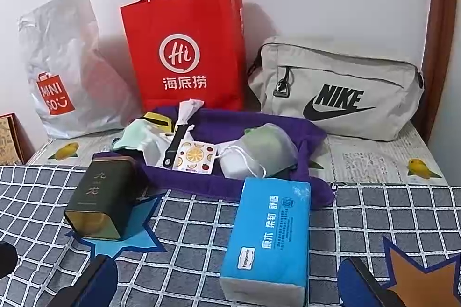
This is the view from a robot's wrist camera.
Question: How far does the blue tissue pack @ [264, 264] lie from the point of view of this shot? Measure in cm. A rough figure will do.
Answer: 28 centimeters

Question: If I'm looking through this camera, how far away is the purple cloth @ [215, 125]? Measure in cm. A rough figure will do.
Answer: 59 centimeters

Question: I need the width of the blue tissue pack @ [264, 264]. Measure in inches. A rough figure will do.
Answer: 3 inches

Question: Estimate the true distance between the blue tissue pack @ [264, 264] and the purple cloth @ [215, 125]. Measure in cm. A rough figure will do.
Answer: 37 centimeters

